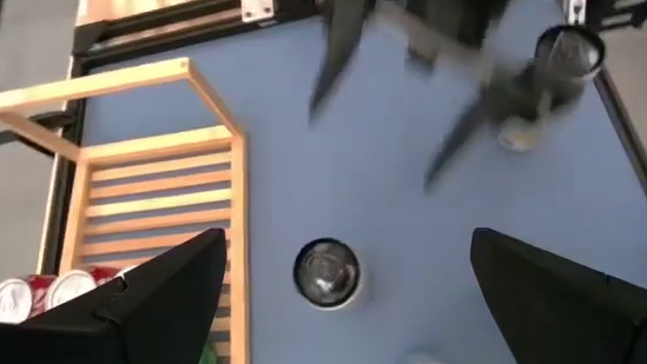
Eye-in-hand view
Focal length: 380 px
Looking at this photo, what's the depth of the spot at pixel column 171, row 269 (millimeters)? 78 mm.
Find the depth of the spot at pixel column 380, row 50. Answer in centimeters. 54.7 cm.
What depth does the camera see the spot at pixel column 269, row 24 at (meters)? 0.594 m.
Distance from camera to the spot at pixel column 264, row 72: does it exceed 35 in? No.
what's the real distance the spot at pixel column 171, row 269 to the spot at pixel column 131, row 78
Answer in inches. 14.4 in.
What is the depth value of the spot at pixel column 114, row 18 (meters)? 0.664 m.
